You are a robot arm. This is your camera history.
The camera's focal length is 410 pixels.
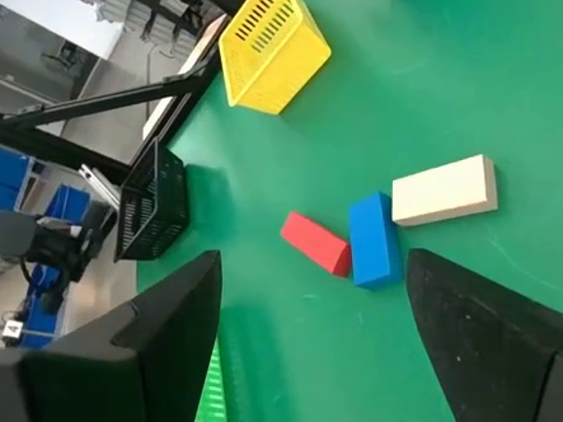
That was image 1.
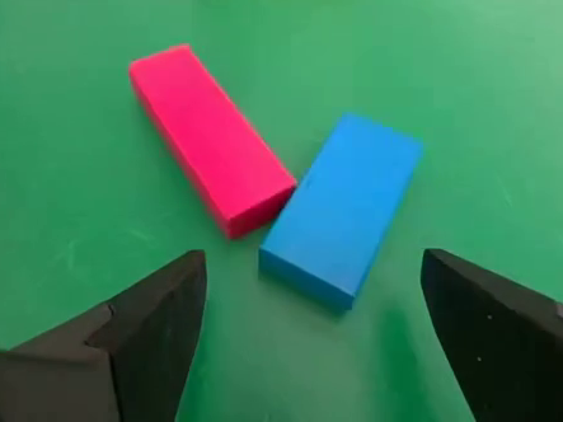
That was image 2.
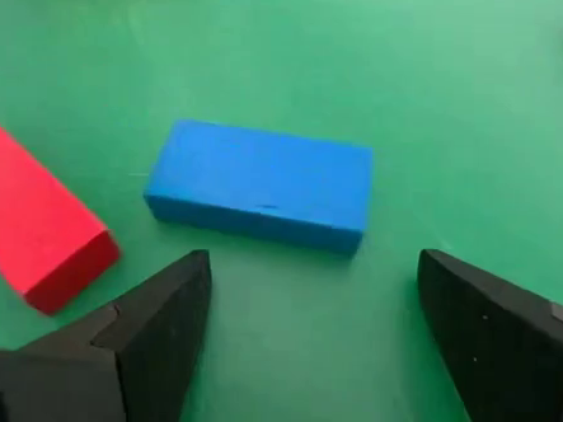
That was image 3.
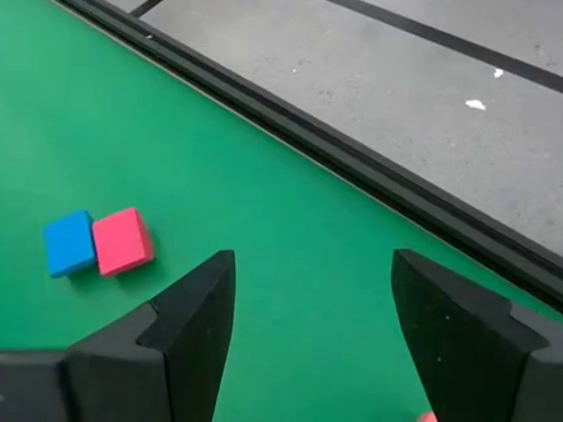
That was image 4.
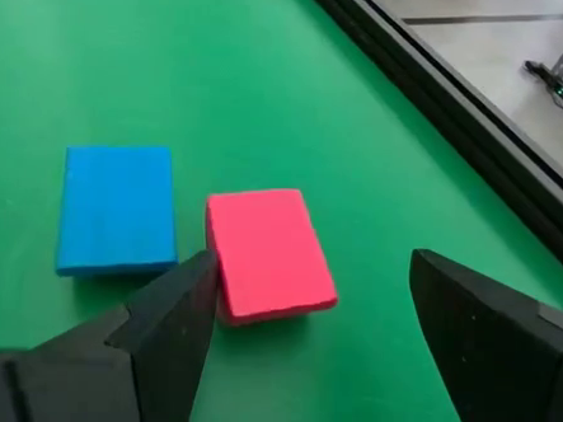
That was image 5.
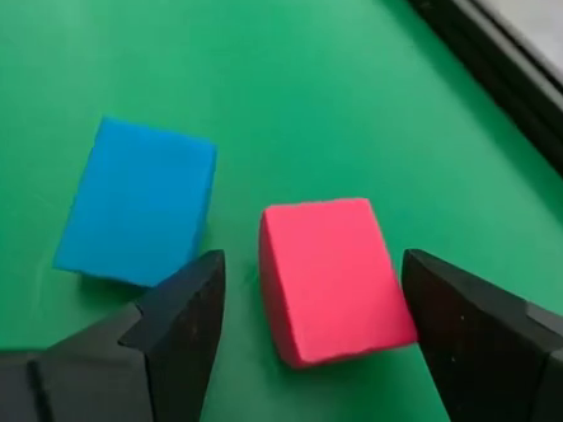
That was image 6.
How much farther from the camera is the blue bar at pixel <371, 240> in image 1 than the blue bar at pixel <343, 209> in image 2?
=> 15.1 centimetres
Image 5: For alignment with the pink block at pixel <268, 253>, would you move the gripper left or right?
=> left
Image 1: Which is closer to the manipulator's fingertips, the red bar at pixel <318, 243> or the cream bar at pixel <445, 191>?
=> the cream bar
